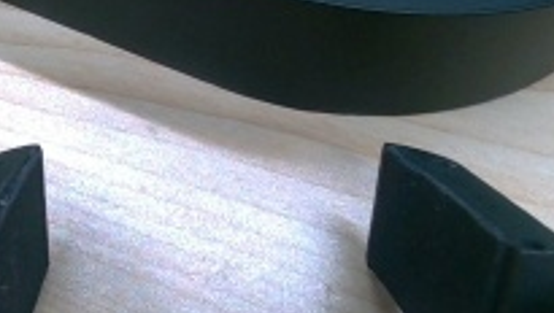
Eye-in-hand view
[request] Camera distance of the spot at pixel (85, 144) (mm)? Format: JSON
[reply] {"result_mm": 113}
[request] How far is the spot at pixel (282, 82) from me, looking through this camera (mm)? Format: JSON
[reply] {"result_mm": 119}
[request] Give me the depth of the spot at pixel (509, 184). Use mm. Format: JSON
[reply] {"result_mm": 125}
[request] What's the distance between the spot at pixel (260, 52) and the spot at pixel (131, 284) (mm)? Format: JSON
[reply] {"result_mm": 49}
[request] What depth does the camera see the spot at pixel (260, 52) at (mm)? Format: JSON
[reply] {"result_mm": 113}
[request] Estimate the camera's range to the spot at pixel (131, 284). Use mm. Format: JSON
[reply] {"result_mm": 101}
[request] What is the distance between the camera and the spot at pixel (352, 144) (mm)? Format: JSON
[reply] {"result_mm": 124}
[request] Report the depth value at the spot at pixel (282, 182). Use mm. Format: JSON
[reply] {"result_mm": 117}
